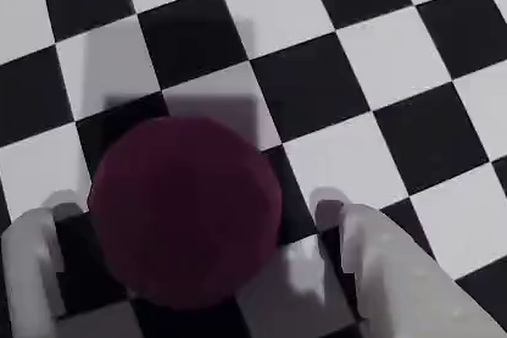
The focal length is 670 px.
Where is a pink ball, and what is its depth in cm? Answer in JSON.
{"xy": [185, 198], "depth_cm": 10.7}
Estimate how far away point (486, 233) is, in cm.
13.5
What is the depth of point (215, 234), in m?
0.107
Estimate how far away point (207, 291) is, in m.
0.108
